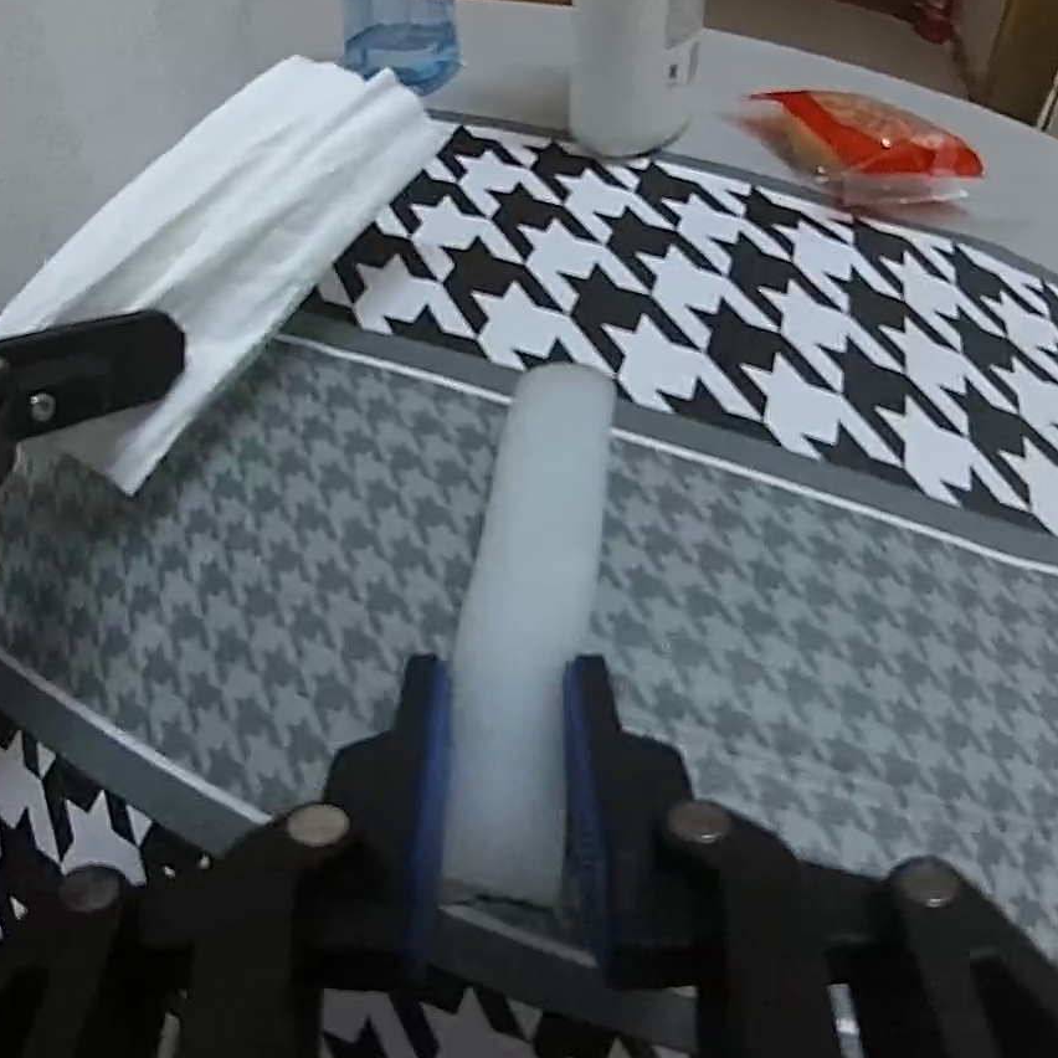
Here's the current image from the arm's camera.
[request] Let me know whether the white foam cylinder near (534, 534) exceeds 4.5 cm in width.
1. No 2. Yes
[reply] 1.
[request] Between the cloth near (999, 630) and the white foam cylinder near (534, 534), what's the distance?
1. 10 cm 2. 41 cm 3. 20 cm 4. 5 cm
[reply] 1.
